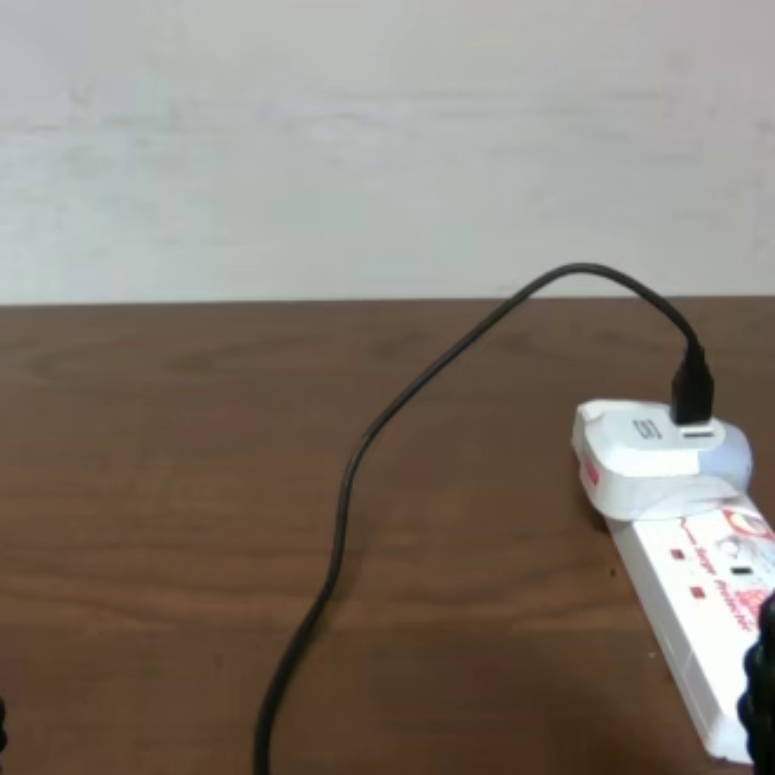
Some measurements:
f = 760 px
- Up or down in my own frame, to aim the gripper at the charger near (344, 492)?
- Shift down.
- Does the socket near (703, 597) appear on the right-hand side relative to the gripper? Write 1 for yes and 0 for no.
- 1
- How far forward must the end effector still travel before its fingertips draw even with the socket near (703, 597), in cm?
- 16.6 cm ahead.
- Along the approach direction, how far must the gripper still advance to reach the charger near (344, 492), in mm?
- About 269 mm along the axis.
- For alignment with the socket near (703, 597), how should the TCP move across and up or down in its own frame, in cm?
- It's 13.3 cm to the right and 11.2 cm down.
